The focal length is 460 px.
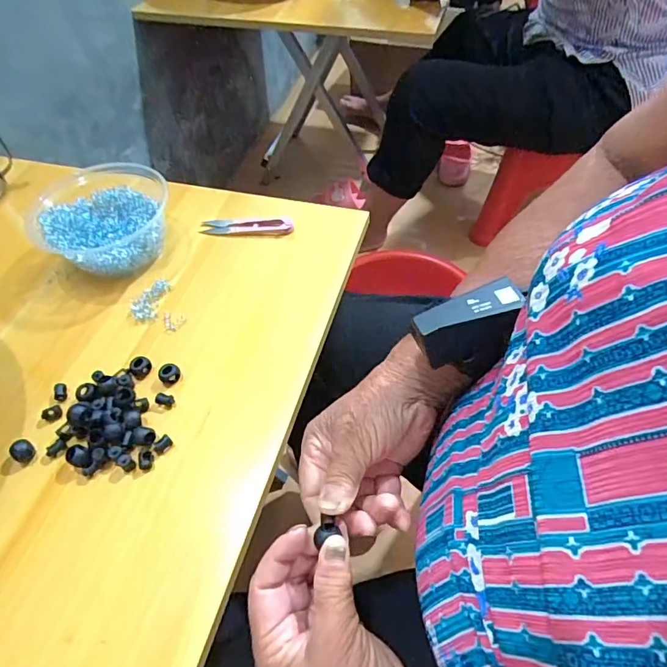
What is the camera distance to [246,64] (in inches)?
49.52

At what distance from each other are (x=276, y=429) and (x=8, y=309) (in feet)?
0.98

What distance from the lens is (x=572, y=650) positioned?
0.15 meters

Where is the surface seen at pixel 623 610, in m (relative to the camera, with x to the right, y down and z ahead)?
(0.089, 0.085, 0.142)

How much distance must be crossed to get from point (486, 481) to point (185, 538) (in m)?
0.22

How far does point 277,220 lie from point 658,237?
390 millimetres

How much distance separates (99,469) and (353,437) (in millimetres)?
202

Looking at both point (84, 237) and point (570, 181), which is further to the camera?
point (84, 237)

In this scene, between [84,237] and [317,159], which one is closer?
[84,237]

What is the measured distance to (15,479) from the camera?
35.4 cm

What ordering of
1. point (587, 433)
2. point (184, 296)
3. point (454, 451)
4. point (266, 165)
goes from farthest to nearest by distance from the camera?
point (266, 165)
point (184, 296)
point (454, 451)
point (587, 433)

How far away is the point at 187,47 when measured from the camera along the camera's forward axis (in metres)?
1.02

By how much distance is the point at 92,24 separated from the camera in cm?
79.6

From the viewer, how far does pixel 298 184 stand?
139.2 centimetres

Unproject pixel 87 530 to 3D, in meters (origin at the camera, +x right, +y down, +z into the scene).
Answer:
(-0.178, 0.143, 0.336)

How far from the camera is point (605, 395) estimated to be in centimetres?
16.7

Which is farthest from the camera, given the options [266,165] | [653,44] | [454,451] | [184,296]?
[266,165]

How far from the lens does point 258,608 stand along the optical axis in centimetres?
27.7

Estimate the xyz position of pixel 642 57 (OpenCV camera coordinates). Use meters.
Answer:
(0.509, -0.455, 0.763)

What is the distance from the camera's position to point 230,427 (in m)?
0.38

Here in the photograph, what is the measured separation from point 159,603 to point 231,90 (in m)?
1.25

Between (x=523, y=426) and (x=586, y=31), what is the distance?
34.28 inches
